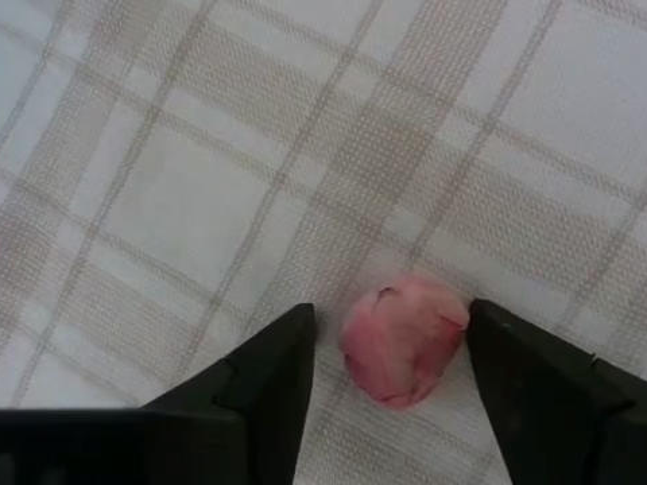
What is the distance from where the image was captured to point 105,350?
117 millimetres

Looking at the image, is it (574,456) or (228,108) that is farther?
(228,108)

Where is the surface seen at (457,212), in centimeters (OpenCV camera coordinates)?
(3.2, -0.7, 10.2)

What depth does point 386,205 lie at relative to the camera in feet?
0.343

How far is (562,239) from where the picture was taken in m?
0.097

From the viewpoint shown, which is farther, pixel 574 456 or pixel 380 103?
pixel 380 103

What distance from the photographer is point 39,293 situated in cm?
12.0

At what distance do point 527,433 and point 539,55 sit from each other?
3.19 inches

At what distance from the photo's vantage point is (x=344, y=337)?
0.102 m

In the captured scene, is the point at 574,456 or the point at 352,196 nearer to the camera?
the point at 574,456

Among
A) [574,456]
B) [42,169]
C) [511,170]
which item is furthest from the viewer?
[42,169]

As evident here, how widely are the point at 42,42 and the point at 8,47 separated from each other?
0.033 feet

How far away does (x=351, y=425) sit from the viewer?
10.7 centimetres

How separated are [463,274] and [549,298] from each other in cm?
2.0

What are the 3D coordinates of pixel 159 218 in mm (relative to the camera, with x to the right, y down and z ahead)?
(-42, -6, 114)

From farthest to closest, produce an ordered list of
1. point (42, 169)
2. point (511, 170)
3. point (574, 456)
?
1. point (42, 169)
2. point (511, 170)
3. point (574, 456)

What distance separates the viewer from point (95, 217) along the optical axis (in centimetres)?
11.7

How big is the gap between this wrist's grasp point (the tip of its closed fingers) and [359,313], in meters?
0.013

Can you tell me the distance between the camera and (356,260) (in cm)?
10.6

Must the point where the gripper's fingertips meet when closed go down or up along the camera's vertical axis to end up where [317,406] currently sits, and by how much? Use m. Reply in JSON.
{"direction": "down", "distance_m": 0.020}

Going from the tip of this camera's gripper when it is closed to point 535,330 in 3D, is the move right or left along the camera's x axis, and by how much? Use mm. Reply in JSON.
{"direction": "right", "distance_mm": 27}

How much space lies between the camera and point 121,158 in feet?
0.380

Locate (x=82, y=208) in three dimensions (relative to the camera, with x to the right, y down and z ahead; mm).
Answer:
(-63, -9, 118)

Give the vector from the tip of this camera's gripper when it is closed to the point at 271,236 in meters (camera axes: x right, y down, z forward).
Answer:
(-0.028, -0.022, 0.001)

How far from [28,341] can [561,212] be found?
0.141 m

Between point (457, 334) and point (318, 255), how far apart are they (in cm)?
3.7
